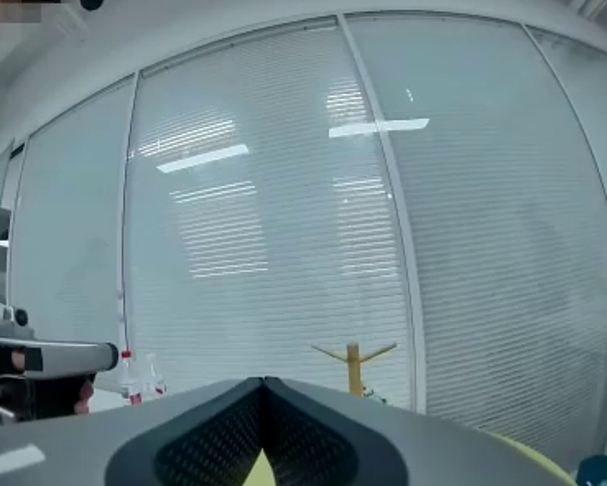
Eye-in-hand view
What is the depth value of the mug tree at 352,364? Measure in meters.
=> Around 0.393m.
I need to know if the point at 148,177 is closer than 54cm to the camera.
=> No
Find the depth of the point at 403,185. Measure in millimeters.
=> About 841mm from the camera.
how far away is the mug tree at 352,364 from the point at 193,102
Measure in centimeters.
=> 118.3cm or so.
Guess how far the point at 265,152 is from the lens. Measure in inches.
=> Close to 35.8in.
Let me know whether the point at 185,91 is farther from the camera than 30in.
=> Yes
